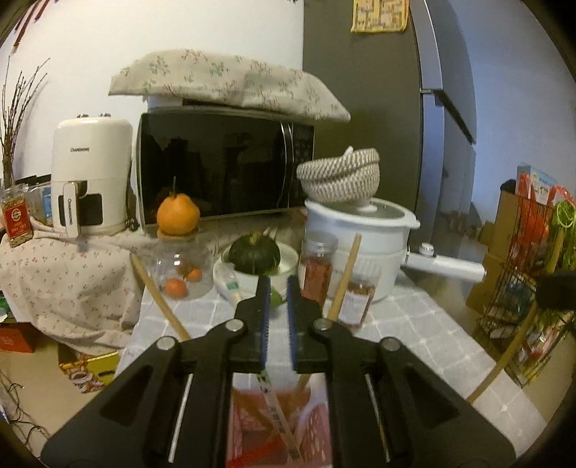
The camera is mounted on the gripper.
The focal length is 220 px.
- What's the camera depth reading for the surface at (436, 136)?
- 43.0 centimeters
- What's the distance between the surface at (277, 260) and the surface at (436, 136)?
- 50.9 centimeters
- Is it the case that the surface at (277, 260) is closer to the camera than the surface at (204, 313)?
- no
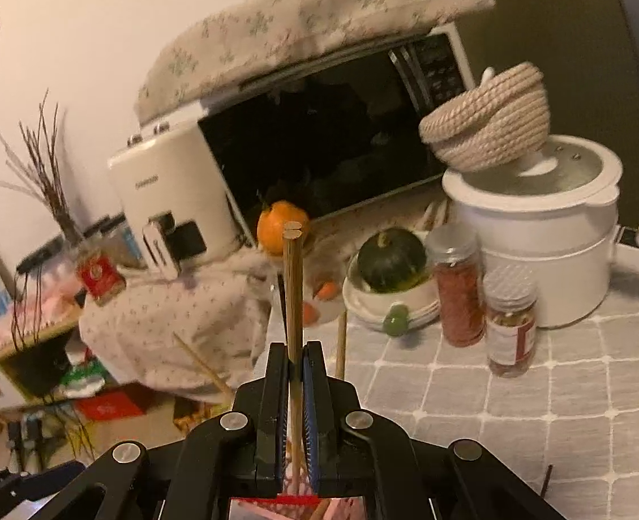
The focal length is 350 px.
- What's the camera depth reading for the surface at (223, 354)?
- 70.9 centimeters
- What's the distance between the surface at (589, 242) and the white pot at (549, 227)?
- 5.8 centimeters
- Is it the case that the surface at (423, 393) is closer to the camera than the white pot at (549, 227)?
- no
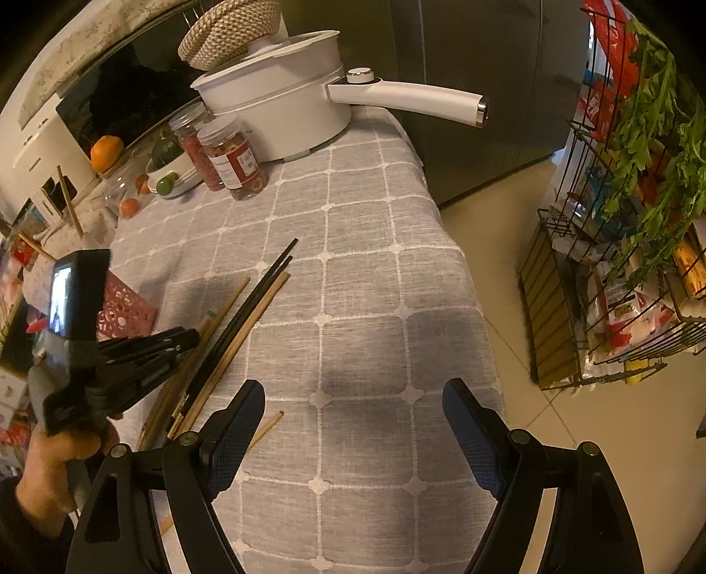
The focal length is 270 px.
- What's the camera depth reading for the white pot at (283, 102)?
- 26.4 centimeters
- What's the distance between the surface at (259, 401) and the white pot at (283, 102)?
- 34.8 centimeters
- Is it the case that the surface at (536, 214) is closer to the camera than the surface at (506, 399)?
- no
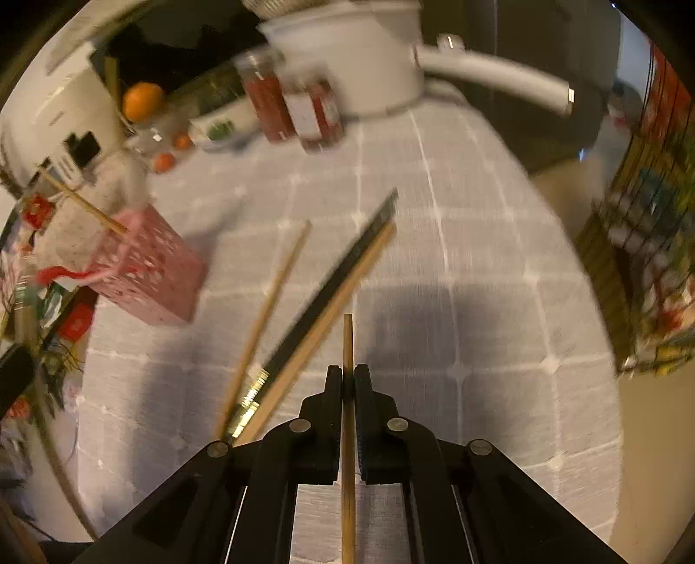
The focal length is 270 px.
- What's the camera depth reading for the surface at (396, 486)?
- 13.6 centimeters
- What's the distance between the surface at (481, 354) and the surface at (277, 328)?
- 15.0 centimeters
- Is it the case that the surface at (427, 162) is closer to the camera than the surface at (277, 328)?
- no
